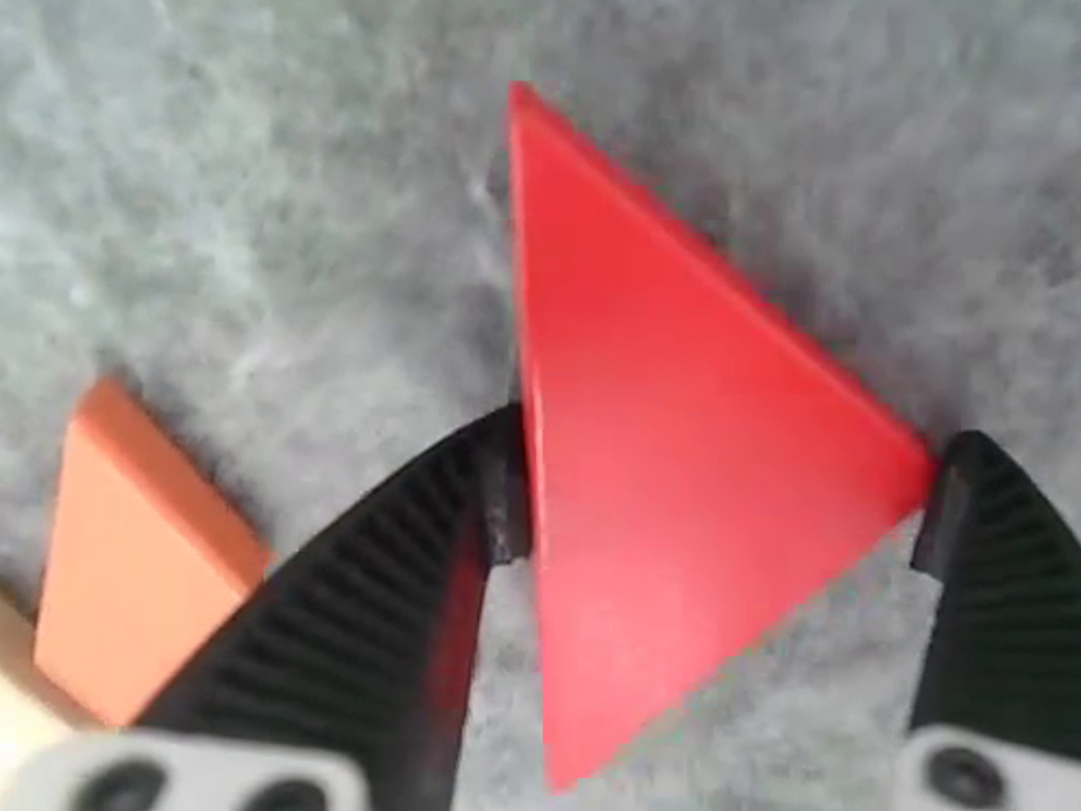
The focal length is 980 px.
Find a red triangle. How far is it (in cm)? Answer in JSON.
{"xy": [715, 469], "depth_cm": 11.2}
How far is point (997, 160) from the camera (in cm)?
10.0
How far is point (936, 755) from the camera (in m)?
0.07
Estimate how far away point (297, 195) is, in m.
0.10
